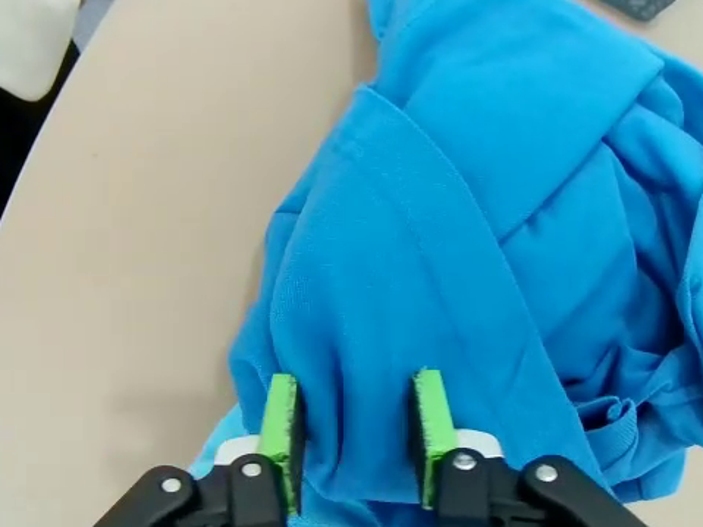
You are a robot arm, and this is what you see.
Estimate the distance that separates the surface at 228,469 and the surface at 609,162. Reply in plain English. Best guess: 171 millimeters.
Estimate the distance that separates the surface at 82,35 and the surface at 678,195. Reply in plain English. Best guess: 1498 millimeters.
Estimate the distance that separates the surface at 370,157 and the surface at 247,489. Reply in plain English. Best guess: 109 millimeters.
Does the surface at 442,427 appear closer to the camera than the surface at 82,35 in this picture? yes
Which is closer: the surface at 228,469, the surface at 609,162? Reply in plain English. The nearer one is the surface at 228,469.
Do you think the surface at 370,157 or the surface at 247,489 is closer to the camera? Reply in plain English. The closer one is the surface at 247,489.
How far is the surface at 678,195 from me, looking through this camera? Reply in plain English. It's 185 millimeters away.
